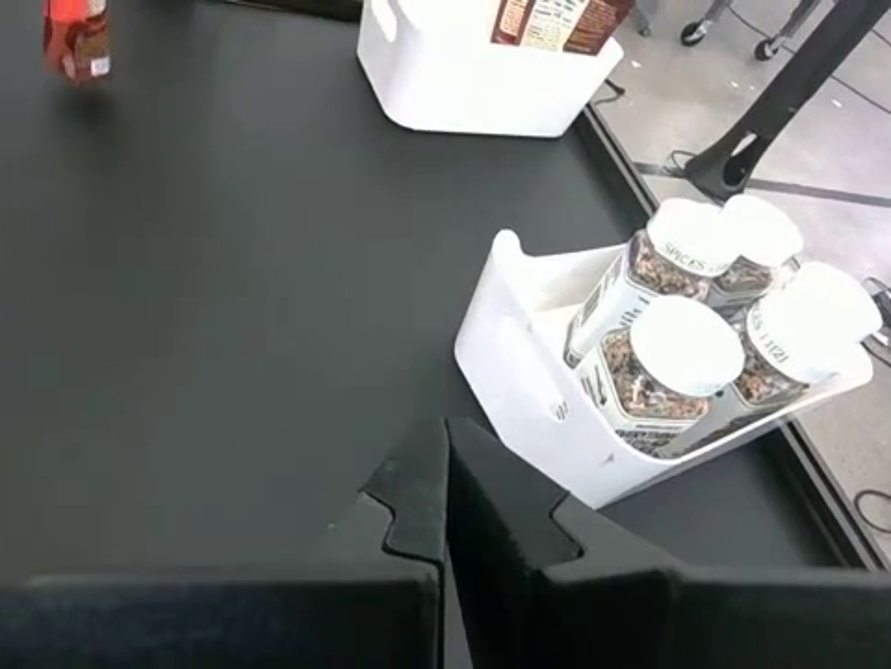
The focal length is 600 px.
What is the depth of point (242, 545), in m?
0.260
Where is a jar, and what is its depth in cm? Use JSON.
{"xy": [654, 370], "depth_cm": 24.8}
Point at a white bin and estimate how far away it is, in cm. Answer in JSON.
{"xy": [455, 84], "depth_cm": 46.2}
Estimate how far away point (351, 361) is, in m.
0.336
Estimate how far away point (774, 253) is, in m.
0.322
